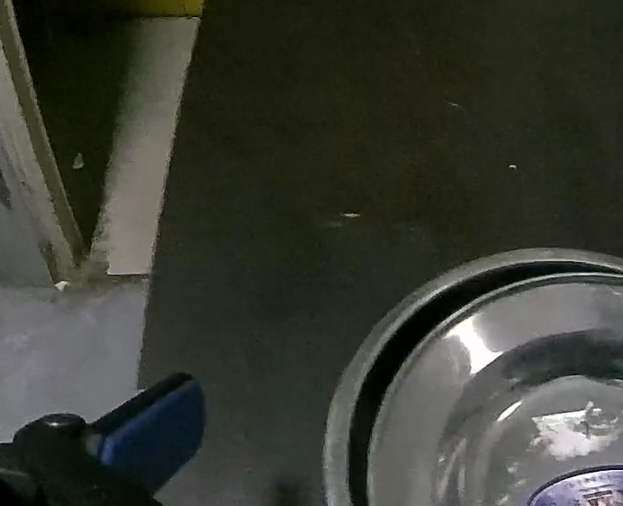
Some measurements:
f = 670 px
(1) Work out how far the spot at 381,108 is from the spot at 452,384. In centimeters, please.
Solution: Roughly 17.1 cm
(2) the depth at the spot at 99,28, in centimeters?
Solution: Roughly 169.8 cm
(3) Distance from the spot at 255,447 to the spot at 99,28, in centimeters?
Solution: Roughly 171.2 cm
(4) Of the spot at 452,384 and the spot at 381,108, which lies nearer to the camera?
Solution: The spot at 452,384
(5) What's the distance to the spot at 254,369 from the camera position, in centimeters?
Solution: Roughly 24.4 cm
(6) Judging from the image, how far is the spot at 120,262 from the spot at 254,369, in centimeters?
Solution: Roughly 102.8 cm
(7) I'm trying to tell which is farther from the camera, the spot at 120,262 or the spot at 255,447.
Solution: The spot at 120,262
